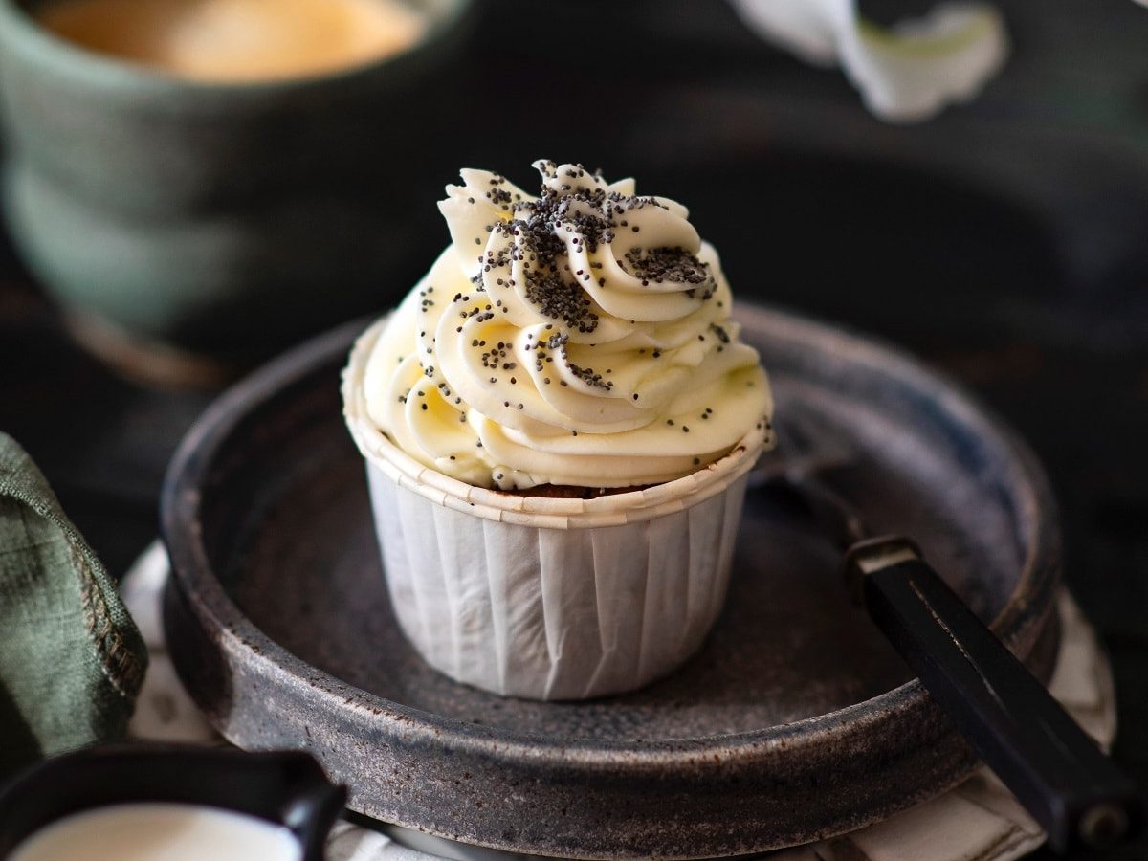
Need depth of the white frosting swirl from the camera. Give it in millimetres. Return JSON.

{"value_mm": 294}

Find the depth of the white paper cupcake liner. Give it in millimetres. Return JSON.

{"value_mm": 300}

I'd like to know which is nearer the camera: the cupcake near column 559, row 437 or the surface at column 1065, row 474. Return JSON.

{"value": "cupcake near column 559, row 437"}

